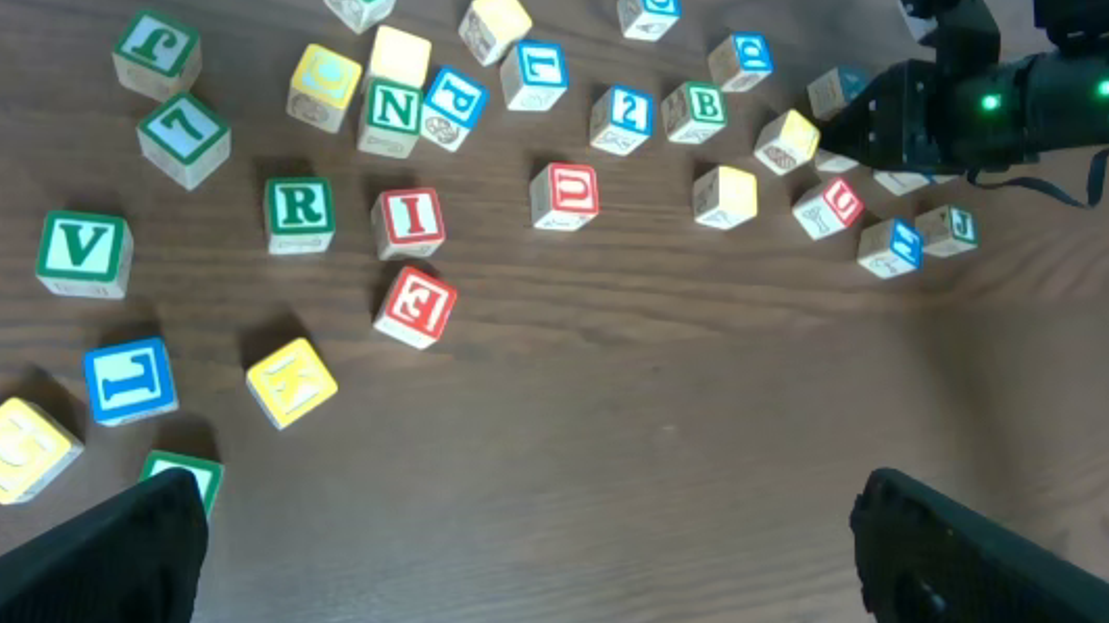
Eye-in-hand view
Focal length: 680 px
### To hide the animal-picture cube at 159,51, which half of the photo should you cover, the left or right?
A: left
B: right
A: left

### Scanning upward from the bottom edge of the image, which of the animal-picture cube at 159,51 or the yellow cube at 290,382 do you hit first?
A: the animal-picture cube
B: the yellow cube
B: the yellow cube

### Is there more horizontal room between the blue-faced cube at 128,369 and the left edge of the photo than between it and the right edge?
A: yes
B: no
B: no

